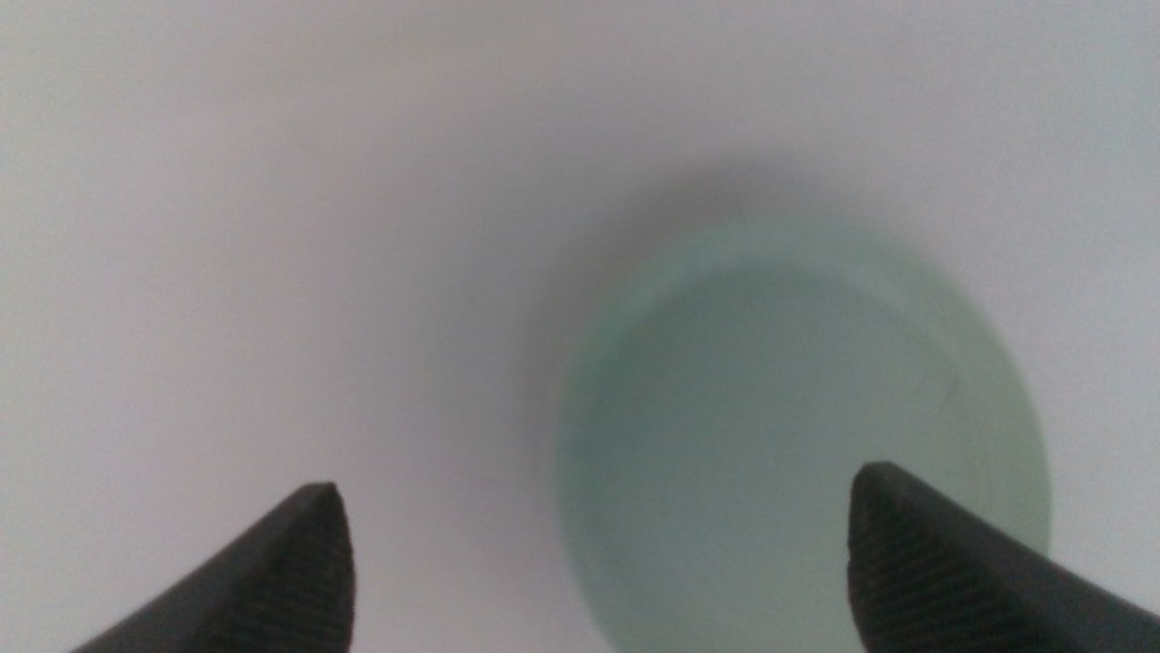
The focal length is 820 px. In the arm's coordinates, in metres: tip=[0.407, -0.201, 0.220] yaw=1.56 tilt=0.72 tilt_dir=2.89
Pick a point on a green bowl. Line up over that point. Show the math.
Green bowl: pixel (796, 436)
Where the gripper would land: (496, 571)
Error right in the picture ≈ 0.118 m
Error up in the picture ≈ 0.048 m
Picture right, in the arm's axes = (cos(yaw), sin(yaw)) = (cos(1.56), sin(1.56)) = (0.011, 1.000)
Picture up, in the arm's axes = (-sin(yaw), cos(yaw)) = (-1.000, 0.011)
Move = error right · picture right + error up · picture up = 0.118 · (0.011, 1.000) + 0.048 · (-1.000, 0.011) = (-0.047, 0.119) m
Target = tip + move = (0.407, -0.201) + (-0.047, 0.119) = (0.360, -0.082) m
Distance to move = √((-0.047)² + 0.119²) = 0.128 m
Lined up before the move (within 0.02 m)? 0.128 ≥ 0.02, so no
